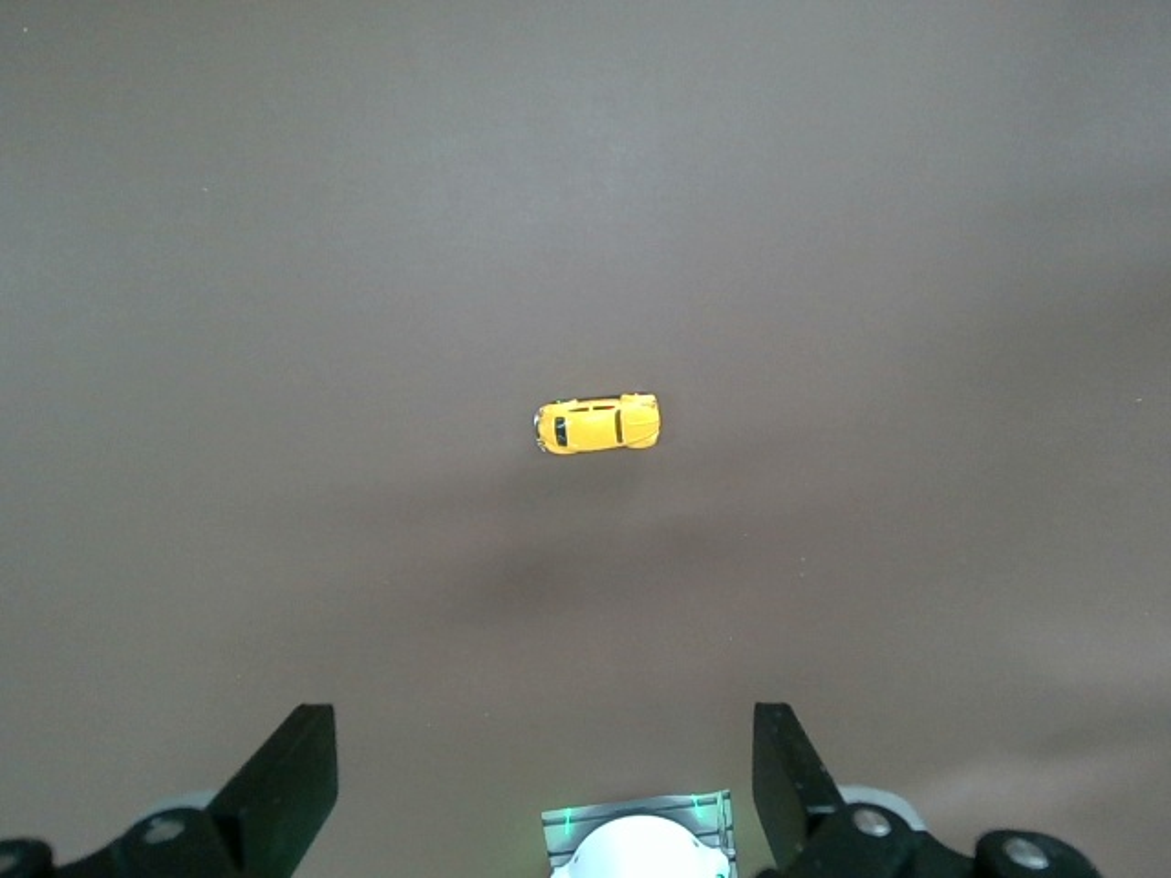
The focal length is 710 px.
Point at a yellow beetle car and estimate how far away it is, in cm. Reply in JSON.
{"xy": [599, 421], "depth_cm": 60.1}
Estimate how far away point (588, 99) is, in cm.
57.5
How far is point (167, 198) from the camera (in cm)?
58.0
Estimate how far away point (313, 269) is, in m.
0.60
